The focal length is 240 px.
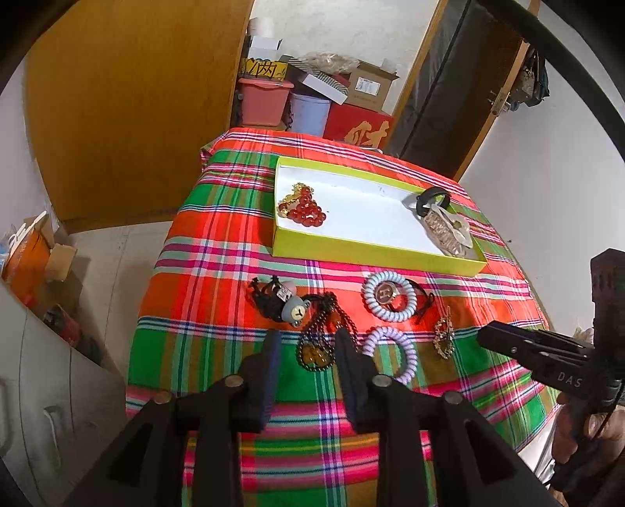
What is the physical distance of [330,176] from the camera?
0.31m

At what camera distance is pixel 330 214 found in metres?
0.28

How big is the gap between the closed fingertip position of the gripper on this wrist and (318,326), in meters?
0.05

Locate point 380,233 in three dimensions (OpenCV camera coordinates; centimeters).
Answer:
(8.5, -4.8, 28.2)

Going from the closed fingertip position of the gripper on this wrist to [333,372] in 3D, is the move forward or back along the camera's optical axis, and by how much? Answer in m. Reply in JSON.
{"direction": "forward", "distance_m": 0.035}

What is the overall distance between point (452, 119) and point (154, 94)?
2172 millimetres

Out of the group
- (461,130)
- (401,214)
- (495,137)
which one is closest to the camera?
(401,214)

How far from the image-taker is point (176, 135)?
22.86 inches

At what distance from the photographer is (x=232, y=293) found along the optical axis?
18.4 cm

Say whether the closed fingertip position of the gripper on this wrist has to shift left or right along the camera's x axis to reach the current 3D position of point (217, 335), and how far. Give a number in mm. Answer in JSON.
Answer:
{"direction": "left", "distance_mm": 67}

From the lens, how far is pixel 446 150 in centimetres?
174.8

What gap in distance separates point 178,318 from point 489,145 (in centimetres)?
228.2

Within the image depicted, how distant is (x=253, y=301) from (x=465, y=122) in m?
2.28

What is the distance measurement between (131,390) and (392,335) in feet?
0.68

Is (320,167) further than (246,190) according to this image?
Yes

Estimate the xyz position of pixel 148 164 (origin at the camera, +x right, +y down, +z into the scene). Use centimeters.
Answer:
(-54.8, -36.6, 61.6)

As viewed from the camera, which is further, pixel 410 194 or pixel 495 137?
pixel 495 137

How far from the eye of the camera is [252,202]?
0.855ft

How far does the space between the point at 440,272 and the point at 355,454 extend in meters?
0.23

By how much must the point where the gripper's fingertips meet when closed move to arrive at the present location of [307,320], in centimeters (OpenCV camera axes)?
(-0.2, 0.3, 5.6)

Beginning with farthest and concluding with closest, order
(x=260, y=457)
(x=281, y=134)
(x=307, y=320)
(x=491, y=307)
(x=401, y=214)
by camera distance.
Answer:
(x=281, y=134) → (x=401, y=214) → (x=491, y=307) → (x=307, y=320) → (x=260, y=457)

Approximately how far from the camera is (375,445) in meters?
0.14

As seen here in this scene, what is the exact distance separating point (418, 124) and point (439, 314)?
1958 mm

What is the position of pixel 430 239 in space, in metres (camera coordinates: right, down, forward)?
(0.168, -0.046, 0.306)

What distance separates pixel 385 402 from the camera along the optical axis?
69 mm

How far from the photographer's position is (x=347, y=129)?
1.09 metres

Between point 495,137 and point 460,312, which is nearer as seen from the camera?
point 460,312
